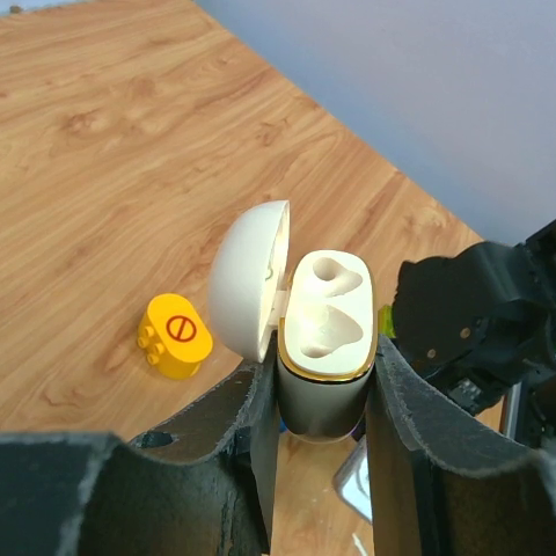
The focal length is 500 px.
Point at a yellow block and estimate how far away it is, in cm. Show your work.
Position in the image: (173, 335)
Edge pixels: (150, 301), (195, 373)
Size in the image = sqrt((195 - 150)^2 + (373 - 301)^2) = 85 px
Real size: about 6.6 cm
Distance from the camera = focal length * real size / size in the image = 500 * 6.6 / 85 = 38.8 cm
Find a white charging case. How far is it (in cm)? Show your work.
Position in the image: (316, 307)
Edge pixels: (232, 226), (364, 393)
Size in the image = sqrt((364 - 232)^2 + (393 - 226)^2) = 213 px
Real size: about 4.9 cm
Distance from the camera = focal length * real size / size in the image = 500 * 4.9 / 213 = 11.5 cm
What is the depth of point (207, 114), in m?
0.620
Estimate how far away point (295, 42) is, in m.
0.794
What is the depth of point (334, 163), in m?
0.705
